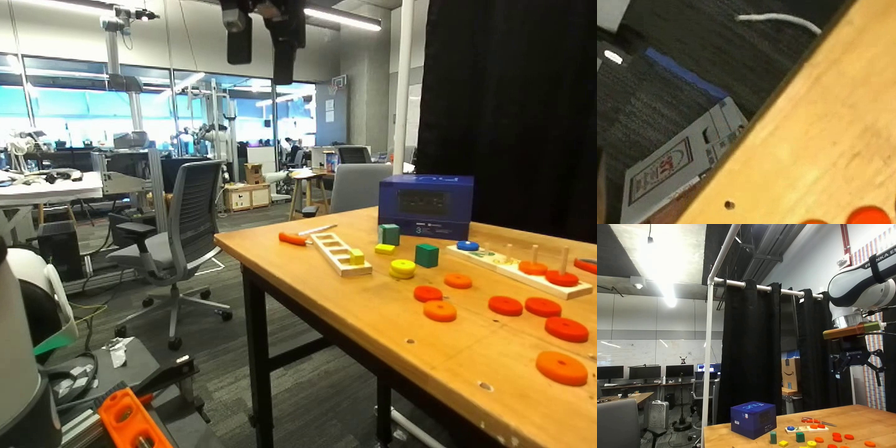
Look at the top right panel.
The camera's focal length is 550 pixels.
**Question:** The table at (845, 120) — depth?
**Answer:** 46.5 centimetres, roughly.

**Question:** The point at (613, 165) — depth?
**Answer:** 140.7 centimetres, roughly.

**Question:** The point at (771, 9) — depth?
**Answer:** 131.9 centimetres, roughly.

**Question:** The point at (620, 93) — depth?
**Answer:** 134.7 centimetres, roughly.

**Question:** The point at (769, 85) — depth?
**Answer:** 137.7 centimetres, roughly.

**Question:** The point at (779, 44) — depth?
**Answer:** 134.9 centimetres, roughly.

